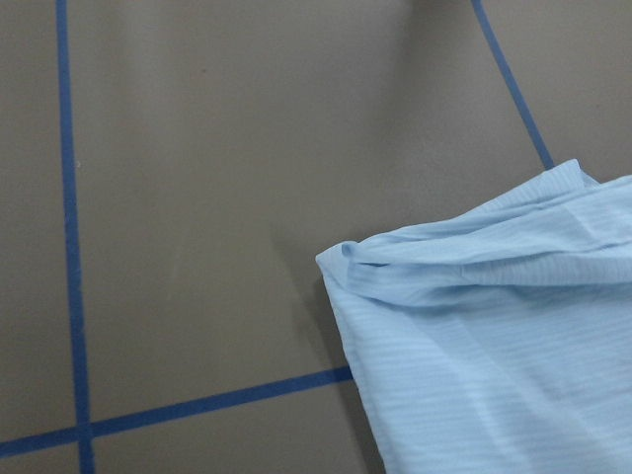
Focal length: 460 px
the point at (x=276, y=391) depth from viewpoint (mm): 320
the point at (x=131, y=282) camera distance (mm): 342
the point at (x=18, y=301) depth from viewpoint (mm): 333
